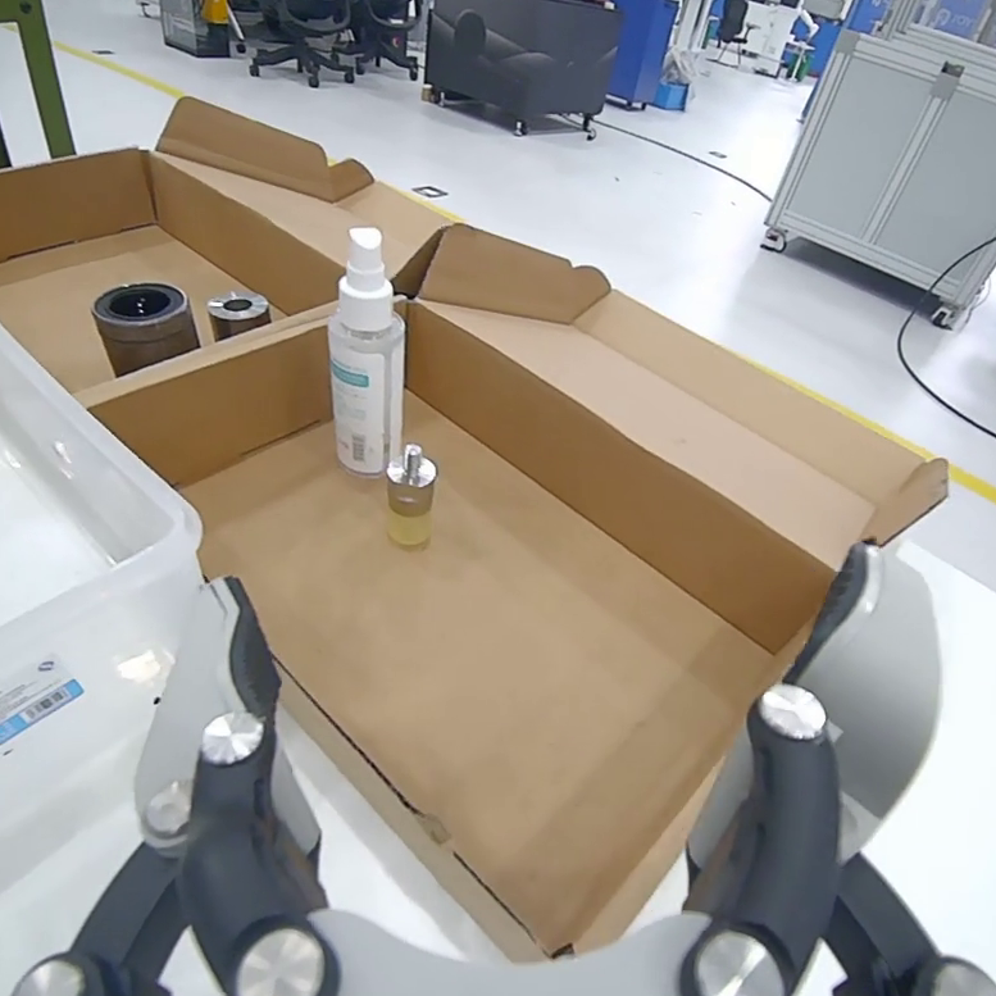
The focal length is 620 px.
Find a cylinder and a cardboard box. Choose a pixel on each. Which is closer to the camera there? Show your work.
Cylinder: at (145, 321), depth: about 34.1 cm
Cardboard box: at (236, 203), depth: about 47.3 cm
Depths: 34.1 < 47.3
Closer: cylinder
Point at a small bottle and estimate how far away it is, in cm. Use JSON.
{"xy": [413, 476], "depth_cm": 32.6}
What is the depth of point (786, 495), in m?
0.379
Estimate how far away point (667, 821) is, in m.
0.274
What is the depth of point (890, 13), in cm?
222.4
